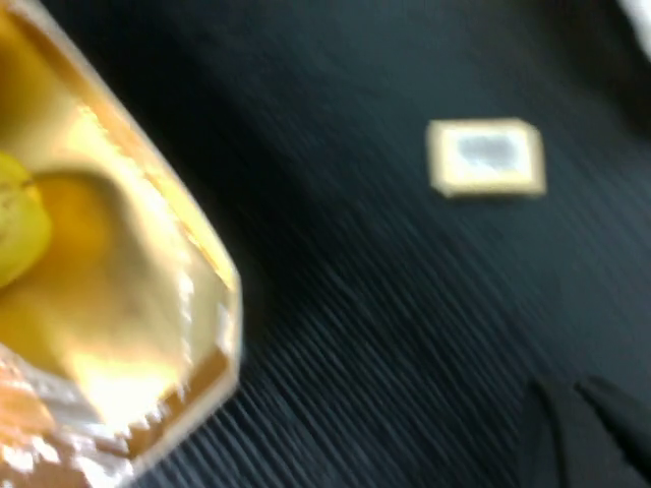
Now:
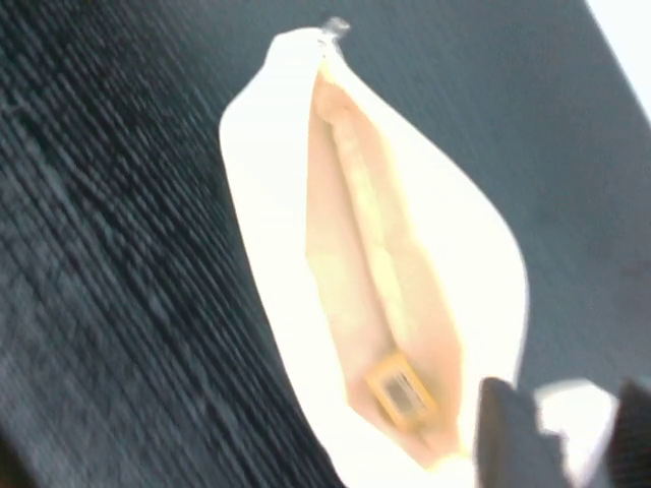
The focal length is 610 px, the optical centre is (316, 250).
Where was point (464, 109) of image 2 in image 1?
out of view
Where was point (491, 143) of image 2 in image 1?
out of view
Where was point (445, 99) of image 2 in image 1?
out of view
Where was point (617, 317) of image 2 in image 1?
out of view
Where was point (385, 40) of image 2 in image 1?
out of view
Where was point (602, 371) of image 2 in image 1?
out of view
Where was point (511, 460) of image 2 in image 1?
on the gripper
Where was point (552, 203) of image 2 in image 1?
out of view
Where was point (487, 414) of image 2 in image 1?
on the gripper
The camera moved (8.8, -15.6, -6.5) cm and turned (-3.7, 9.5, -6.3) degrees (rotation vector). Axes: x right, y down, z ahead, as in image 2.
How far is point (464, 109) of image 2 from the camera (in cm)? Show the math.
In image 1: out of view, so can't triangulate
Estimated depth ≈ 32.3 cm
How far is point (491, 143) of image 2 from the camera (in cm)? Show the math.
In image 1: out of view, so can't triangulate
Estimated depth ≈ 32.7 cm
